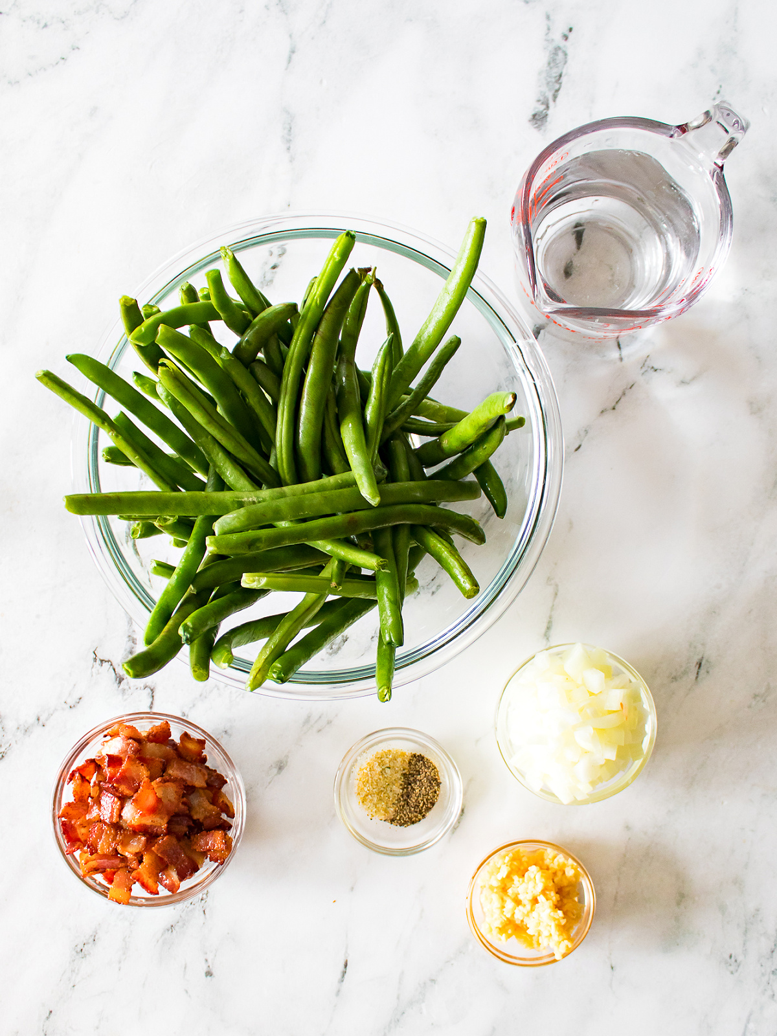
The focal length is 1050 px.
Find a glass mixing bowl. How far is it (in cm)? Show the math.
Pixel: (458, 384)
Edge pixels: (255, 223), (462, 650)
Size in the image = √((462 − 255)² + (650 − 223)²) = 475 px
Actual size ≈ 20.1 cm
Distance = focal length × actual size / size in the image = 1050 × 20.1 / 475 = 44.4 cm
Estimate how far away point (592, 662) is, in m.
0.475
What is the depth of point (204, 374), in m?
0.382
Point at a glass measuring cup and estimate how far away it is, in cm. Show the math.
Pixel: (625, 222)
Edge pixels: (533, 309), (737, 114)
Size in the image = √((737 − 533)² + (309 − 114)²) = 282 px
Actual size ≈ 12.5 cm
Distance = focal length × actual size / size in the image = 1050 × 12.5 / 282 = 46.5 cm
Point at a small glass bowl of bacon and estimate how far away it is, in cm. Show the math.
Pixel: (147, 810)
Edge pixels: (145, 906), (151, 713)
Size in the image = √((151 − 145)² + (906 − 713)²) = 193 px
Actual size ≈ 8.8 cm
Distance = focal length × actual size / size in the image = 1050 × 8.8 / 193 = 47.9 cm
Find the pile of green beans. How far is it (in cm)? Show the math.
Pixel: (290, 463)
Edge pixels: (141, 675), (476, 219)
Size in the image = √((476 − 141)² + (675 − 219)²) = 566 px
Actual size ≈ 21.3 cm
Distance = focal length × actual size / size in the image = 1050 × 21.3 / 566 = 39.5 cm
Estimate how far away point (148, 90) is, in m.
0.496
